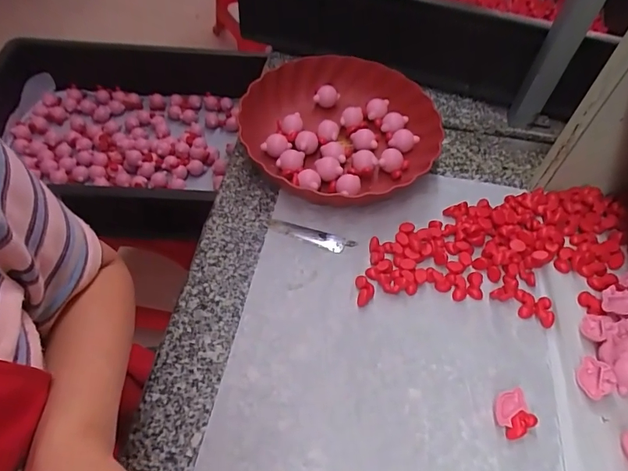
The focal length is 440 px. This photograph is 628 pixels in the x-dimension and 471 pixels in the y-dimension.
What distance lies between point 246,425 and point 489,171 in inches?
16.70

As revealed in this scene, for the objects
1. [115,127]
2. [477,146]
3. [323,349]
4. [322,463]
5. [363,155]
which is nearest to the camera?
[322,463]

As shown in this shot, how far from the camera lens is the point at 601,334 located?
0.406 meters

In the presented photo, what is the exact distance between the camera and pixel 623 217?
19.04 inches

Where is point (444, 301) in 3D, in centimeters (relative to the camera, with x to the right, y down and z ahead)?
(13.5, 6.8, 45.1)

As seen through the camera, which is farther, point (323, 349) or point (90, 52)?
point (90, 52)

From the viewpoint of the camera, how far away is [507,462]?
14.28 inches

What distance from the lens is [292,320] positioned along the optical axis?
424mm

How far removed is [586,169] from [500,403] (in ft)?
0.942

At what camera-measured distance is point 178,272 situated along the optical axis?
886mm

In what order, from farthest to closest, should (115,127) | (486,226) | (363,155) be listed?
1. (115,127)
2. (363,155)
3. (486,226)

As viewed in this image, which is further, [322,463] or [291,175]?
[291,175]

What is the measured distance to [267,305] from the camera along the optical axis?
0.432 meters

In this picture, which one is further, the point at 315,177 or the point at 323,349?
the point at 315,177

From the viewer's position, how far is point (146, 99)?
3.163 ft

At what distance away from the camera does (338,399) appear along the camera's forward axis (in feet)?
1.243

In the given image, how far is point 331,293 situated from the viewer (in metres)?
0.443

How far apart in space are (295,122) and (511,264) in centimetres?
31.0

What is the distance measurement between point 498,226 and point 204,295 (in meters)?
0.326

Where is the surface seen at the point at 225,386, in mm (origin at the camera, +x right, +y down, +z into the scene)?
(-78, 133, 384)

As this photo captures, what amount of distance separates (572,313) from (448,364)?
0.142m

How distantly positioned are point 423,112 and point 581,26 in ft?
0.629

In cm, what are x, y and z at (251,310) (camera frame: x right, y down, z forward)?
(-6.1, 7.4, 42.9)
